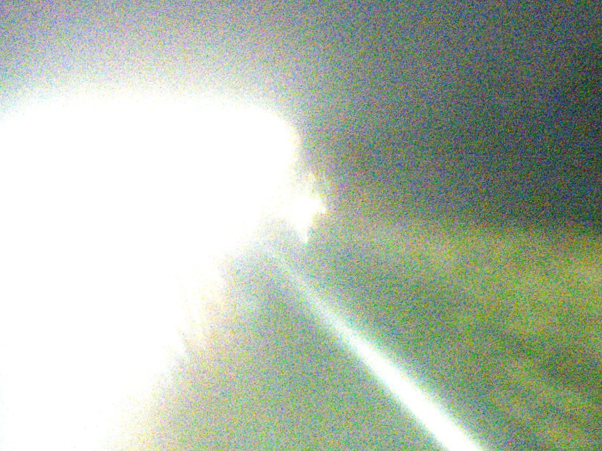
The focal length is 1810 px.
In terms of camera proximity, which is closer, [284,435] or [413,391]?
[284,435]

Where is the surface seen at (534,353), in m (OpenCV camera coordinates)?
(2.17, 1.18, 16.99)

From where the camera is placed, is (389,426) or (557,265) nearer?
(389,426)

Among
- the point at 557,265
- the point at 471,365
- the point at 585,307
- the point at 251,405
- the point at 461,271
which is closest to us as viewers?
the point at 251,405

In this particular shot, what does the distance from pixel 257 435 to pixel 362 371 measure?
3847mm

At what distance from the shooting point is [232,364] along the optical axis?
14.3 metres

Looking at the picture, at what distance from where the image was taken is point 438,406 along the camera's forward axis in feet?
39.2

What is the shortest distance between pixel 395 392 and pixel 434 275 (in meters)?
15.7

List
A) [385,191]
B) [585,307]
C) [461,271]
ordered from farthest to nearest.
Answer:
[385,191] → [461,271] → [585,307]

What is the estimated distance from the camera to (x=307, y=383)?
1289cm

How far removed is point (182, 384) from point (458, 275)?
15.3 m

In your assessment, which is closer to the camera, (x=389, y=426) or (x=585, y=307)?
(x=389, y=426)

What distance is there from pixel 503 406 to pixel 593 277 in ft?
34.5

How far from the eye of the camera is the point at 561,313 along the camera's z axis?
67.6 feet

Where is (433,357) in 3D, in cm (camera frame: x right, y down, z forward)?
(114, 113, 1568)

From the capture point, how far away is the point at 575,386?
13.4 m

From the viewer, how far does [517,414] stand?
38.9 feet

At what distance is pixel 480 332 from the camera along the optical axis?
17415 millimetres

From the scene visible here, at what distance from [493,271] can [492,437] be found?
17.0m

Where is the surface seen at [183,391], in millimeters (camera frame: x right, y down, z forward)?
(-826, 1161, 12712)

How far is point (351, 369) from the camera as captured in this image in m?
14.6

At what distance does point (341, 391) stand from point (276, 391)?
488mm

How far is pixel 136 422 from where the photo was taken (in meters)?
11.1
